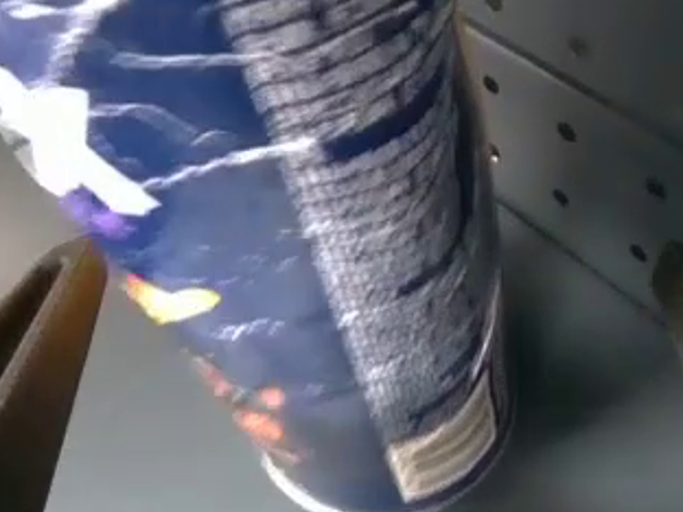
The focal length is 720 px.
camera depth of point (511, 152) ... 7.6 inches.
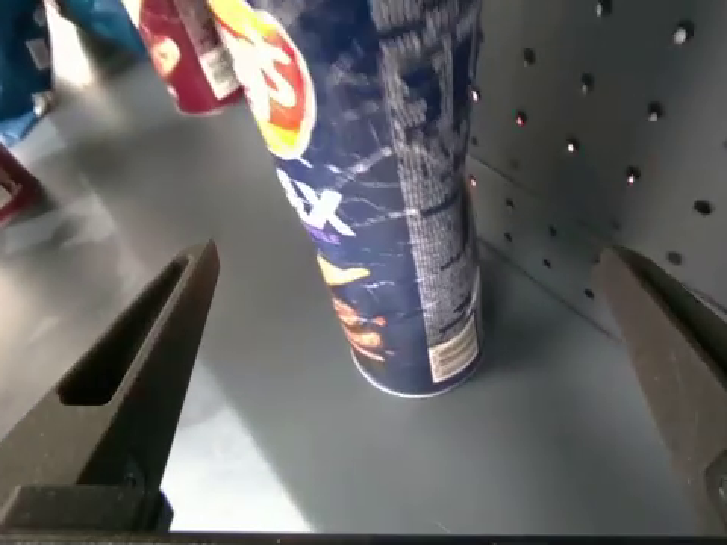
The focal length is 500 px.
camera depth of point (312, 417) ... 9.2 inches.
